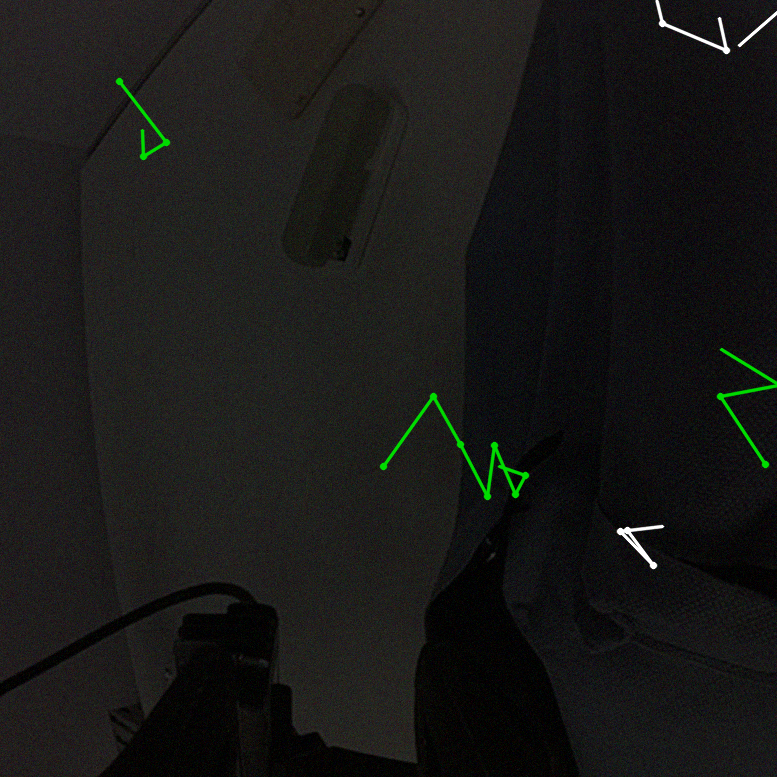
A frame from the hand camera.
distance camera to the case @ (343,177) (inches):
11.7
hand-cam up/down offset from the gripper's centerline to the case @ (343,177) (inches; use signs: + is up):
1.9
